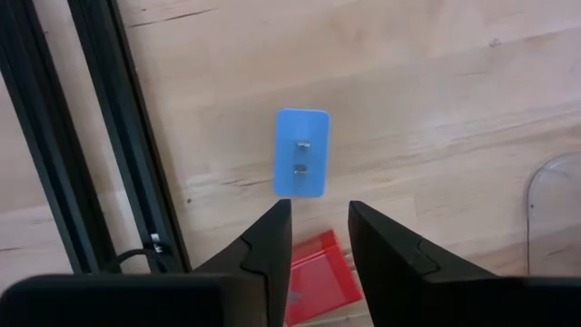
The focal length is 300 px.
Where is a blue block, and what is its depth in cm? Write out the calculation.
Pixel: (303, 125)
Edges: (299, 196), (304, 109)
Apparent size = √((304 - 299)² + (196 - 109)²) = 87 px
Physical size ≈ 4.8 cm
Depth = focal length × physical size / apparent size = 300 × 4.8 / 87 = 16.6 cm
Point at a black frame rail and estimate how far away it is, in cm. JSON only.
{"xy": [29, 73], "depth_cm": 19.3}
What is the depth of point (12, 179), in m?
0.219
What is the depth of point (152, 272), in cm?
21.8
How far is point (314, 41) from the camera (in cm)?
20.6
